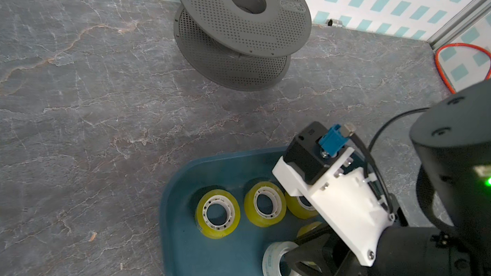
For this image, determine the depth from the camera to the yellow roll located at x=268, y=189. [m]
about 0.285 m
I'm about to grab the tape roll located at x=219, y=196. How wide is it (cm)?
about 5.0 cm
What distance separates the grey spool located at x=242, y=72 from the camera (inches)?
about 14.2 in
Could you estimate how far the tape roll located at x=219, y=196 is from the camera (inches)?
about 10.4 in
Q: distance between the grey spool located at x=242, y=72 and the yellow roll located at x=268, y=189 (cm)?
about 17.9 cm
